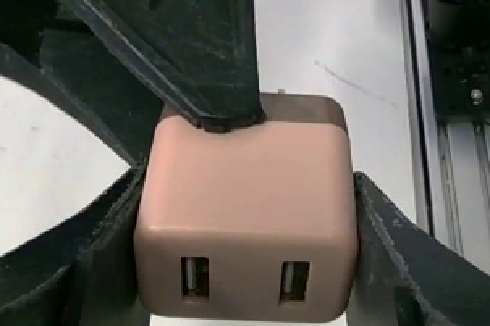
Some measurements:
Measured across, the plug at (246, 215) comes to 3.9 centimetres.
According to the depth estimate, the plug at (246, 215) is 11.2 centimetres from the camera.
